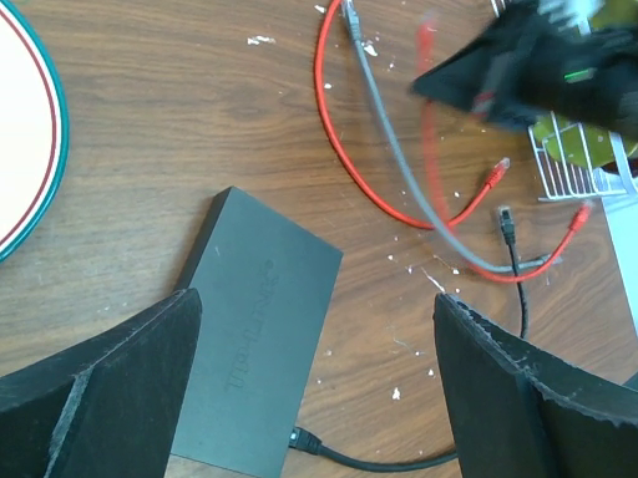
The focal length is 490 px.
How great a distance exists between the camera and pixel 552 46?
312 mm

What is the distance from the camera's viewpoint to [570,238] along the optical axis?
64.0 cm

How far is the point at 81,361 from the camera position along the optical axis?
92 mm

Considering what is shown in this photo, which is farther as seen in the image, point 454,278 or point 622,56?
point 454,278

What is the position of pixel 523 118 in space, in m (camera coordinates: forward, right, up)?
(0.361, 0.157, 0.092)

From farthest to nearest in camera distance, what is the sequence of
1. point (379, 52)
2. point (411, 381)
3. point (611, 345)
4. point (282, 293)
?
point (611, 345)
point (379, 52)
point (411, 381)
point (282, 293)

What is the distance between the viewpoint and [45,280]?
26.7 centimetres

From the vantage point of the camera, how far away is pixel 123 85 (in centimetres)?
31.2

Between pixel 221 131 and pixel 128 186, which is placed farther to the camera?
pixel 221 131

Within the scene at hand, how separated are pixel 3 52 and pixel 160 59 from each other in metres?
0.097

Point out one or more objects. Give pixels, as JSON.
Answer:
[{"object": "black cable", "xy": [370, 462]}]

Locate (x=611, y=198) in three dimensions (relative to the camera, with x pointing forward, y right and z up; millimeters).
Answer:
(748, 467, 64)

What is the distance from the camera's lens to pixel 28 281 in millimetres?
262

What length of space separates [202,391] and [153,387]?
179mm

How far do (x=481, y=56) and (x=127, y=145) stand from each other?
261 mm

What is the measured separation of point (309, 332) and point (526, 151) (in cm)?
43.1

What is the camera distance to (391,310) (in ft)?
1.365

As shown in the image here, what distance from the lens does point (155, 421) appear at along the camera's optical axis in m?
0.114
